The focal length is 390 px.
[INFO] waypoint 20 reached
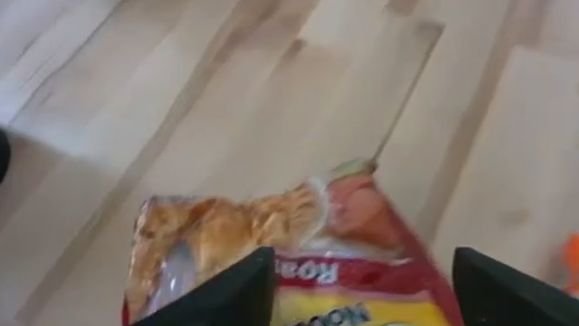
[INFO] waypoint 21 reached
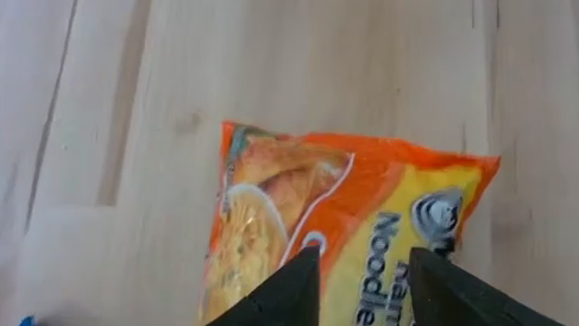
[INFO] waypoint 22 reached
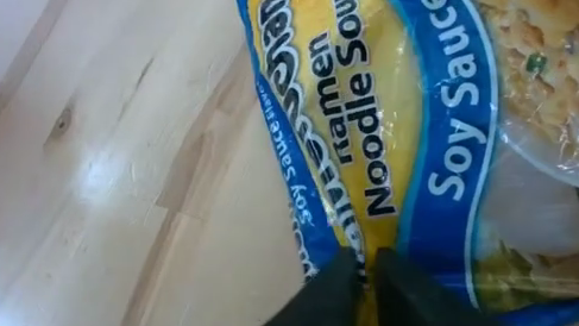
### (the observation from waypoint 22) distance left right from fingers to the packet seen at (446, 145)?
right: 1.8 cm

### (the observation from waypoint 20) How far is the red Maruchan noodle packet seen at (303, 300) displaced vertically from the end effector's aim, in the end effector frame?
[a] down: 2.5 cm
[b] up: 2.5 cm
[a]

